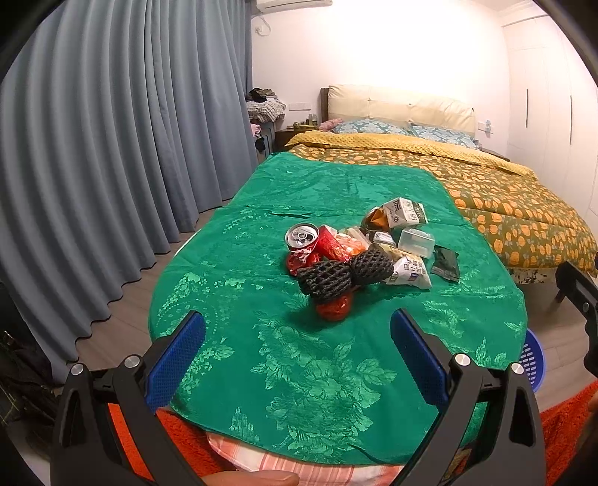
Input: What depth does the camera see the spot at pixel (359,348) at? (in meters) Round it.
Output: 0.24
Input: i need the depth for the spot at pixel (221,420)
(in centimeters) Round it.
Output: 17
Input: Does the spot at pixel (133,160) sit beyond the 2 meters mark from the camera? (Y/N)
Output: N.
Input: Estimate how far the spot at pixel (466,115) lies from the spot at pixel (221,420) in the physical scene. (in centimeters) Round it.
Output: 289
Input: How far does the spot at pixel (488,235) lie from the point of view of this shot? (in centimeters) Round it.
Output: 54
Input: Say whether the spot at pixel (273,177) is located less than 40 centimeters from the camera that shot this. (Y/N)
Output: N.
